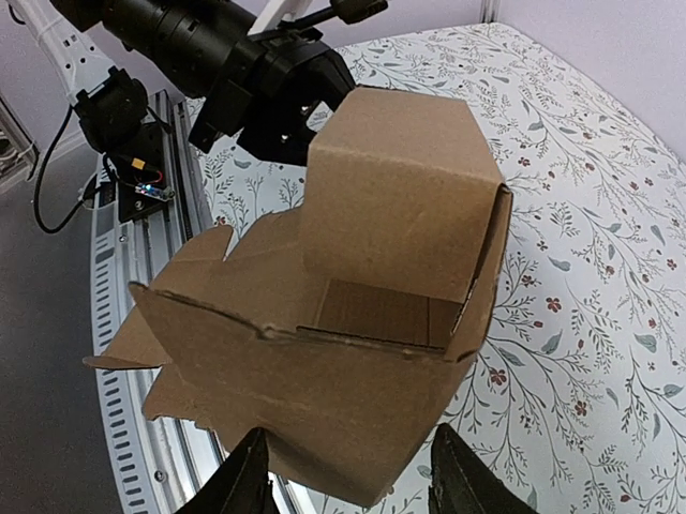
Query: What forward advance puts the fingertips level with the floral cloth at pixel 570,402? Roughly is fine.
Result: Estimated 12 centimeters.
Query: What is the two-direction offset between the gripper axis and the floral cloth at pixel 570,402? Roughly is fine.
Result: Move 20 centimeters to the right and 14 centimeters down.
